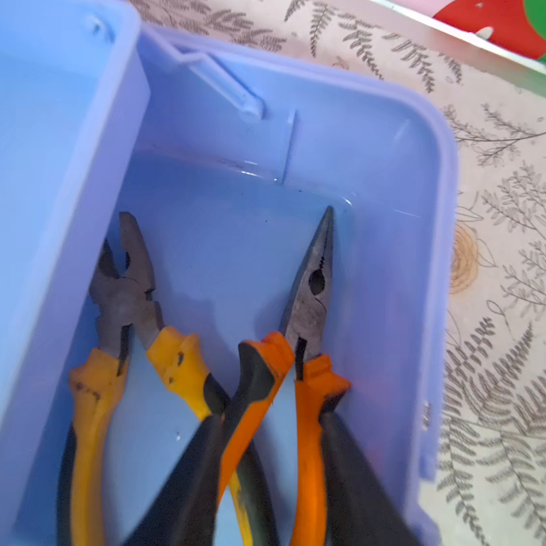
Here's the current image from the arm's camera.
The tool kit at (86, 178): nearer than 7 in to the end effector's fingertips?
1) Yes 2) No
1
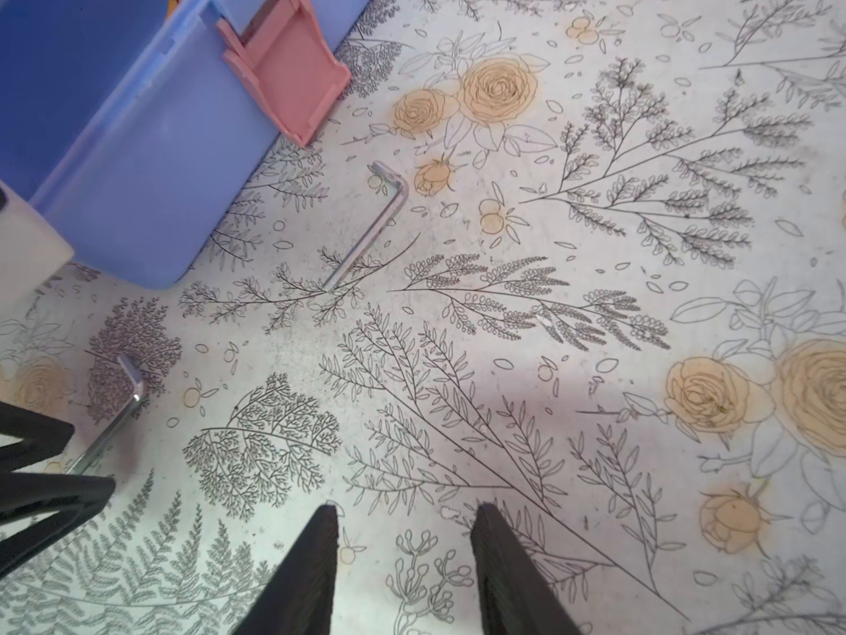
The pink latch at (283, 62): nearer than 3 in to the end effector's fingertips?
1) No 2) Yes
1
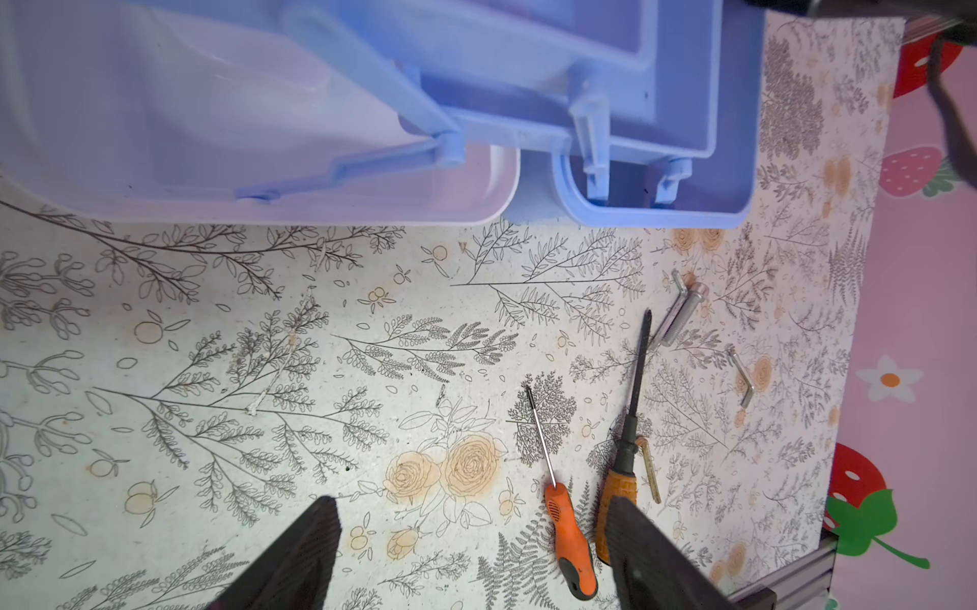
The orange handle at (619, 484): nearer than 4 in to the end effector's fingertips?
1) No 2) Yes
1
